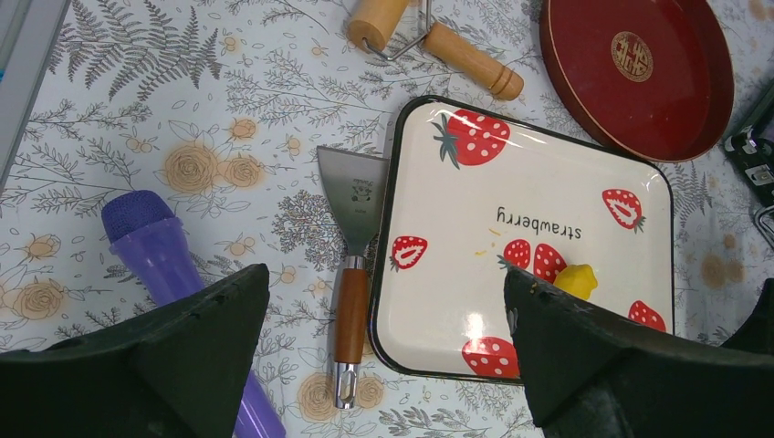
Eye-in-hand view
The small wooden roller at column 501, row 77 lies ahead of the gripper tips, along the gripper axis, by 0.295 metres.
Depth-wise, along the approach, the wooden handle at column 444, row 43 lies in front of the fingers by 0.311 metres.
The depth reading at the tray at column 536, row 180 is 0.427 metres.
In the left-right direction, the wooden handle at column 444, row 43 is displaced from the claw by 0.058 metres right.
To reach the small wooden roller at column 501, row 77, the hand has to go right.
